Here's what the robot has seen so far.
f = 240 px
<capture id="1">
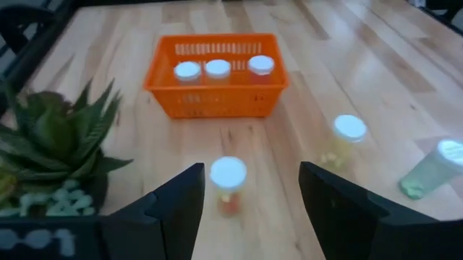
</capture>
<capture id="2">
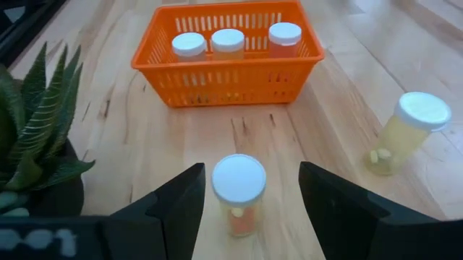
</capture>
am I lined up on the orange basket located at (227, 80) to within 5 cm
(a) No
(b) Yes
(b)
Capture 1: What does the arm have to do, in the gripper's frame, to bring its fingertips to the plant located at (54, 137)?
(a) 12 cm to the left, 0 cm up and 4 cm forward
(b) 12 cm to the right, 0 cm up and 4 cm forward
(a)
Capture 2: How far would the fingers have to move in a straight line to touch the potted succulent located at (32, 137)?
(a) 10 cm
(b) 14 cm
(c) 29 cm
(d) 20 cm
(a)
